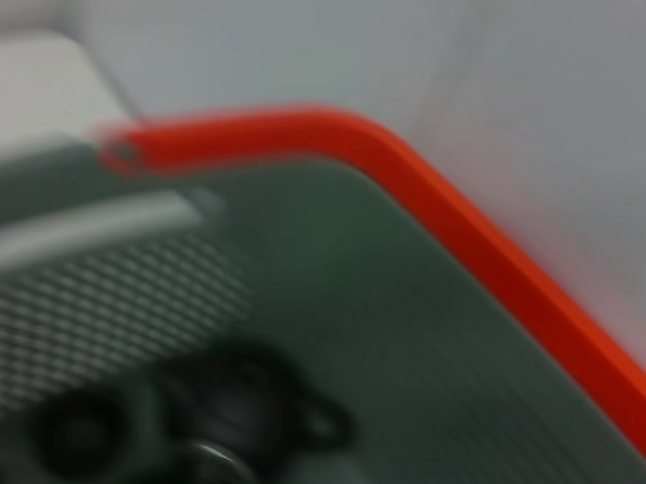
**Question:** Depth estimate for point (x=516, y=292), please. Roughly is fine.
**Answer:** Roughly 38 centimetres.

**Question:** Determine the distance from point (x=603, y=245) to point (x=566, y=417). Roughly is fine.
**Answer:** Close to 8 centimetres.

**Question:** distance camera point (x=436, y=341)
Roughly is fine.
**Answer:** Roughly 43 centimetres.

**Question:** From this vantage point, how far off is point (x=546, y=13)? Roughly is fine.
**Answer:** I'd say 36 centimetres.

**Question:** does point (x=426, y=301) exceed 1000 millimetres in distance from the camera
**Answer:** No.

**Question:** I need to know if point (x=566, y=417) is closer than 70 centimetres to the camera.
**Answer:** Yes.

